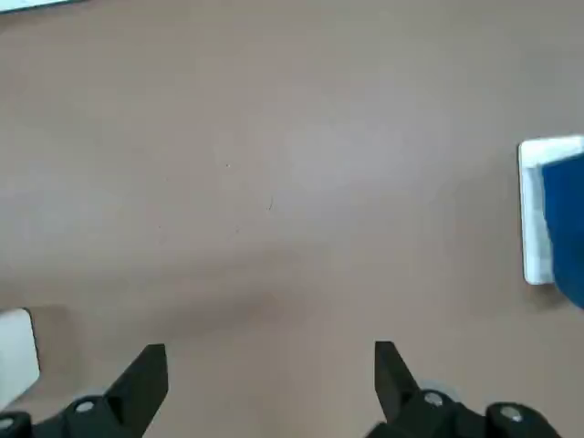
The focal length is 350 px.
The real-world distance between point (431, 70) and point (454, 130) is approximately 10.7 centimetres.
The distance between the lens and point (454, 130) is 58.5 centimetres.
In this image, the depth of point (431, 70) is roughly 57.8 centimetres.
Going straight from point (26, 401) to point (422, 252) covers 74.3 centimetres.
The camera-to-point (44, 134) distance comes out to 59.2 centimetres.
